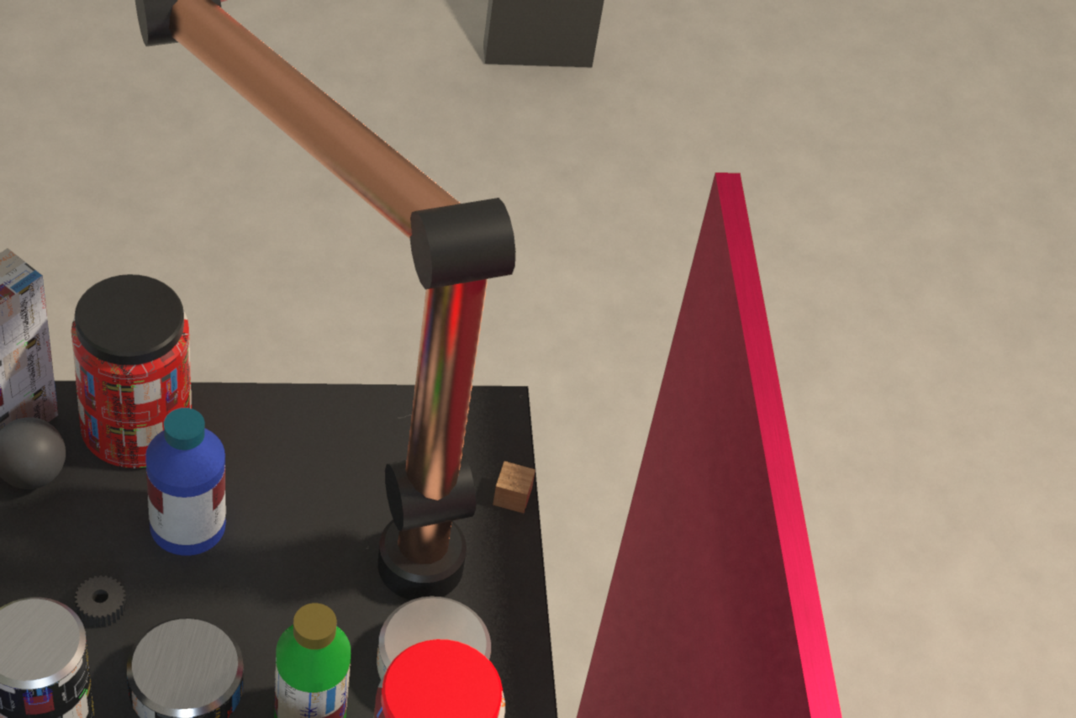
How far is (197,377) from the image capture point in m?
2.636

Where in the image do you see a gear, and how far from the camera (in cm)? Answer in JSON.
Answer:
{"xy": [100, 609], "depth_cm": 155.7}

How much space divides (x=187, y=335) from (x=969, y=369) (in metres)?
1.478

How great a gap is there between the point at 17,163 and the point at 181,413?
141.1 centimetres

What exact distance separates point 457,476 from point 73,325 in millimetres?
325

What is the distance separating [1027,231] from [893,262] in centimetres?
22.3

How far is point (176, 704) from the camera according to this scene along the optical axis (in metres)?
1.491

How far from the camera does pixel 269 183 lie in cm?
286.5

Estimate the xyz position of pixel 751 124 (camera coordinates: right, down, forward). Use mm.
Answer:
(318, -349, 3052)

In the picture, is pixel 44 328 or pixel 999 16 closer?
pixel 44 328

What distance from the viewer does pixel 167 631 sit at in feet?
5.014

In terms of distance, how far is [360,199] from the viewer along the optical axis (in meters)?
2.865

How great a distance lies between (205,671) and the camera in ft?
4.957

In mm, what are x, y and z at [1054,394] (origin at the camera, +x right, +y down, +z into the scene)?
(700, 48, 2782)

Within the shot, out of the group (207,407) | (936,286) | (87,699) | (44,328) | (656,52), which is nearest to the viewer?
(87,699)

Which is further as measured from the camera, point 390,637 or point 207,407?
point 207,407

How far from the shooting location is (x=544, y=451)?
2.625 metres

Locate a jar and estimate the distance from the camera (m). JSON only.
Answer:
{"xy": [129, 365], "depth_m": 1.558}

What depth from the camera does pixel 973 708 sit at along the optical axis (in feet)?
8.051
